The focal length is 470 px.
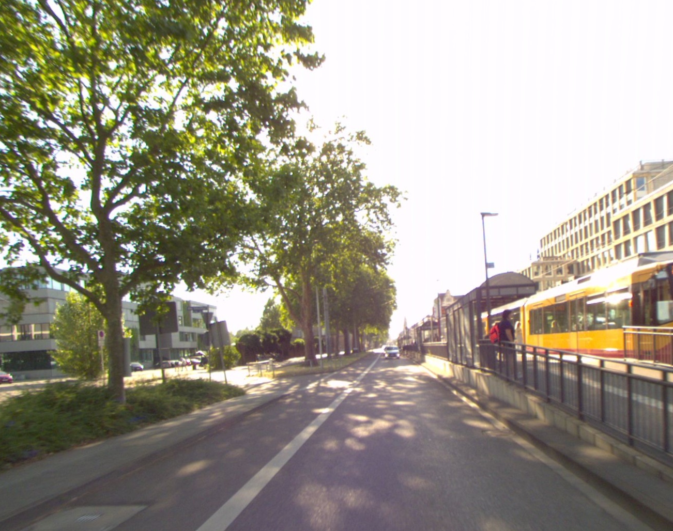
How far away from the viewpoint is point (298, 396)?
15.6 meters

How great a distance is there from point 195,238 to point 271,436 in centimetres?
566

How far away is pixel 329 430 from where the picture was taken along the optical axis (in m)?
9.15

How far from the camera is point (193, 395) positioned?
1413 cm

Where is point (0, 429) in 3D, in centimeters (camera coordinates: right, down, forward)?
(-506, 253, 740)

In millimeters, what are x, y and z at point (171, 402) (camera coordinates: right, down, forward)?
(-4195, 3561, 12197)

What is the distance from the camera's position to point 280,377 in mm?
27582

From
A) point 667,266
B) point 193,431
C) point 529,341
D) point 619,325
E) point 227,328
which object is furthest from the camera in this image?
point 529,341

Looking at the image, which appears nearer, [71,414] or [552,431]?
[552,431]

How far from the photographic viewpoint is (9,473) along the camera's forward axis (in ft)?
22.8

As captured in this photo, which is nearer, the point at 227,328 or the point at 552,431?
the point at 552,431

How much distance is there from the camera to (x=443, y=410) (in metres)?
11.1

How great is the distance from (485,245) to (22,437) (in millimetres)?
11391

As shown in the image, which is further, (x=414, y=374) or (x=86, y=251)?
(x=414, y=374)

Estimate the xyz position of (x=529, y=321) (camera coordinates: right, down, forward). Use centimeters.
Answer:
(1027, 292, 2387)

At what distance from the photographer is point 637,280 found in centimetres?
1319

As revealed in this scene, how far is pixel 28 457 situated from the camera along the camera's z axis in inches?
286

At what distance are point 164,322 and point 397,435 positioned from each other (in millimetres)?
9807

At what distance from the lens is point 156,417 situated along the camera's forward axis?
11019 millimetres

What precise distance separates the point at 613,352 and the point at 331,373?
57.6 ft

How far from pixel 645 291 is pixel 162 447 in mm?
13067

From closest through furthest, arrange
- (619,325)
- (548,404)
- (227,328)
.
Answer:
(548,404), (619,325), (227,328)

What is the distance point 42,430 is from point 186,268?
5035mm
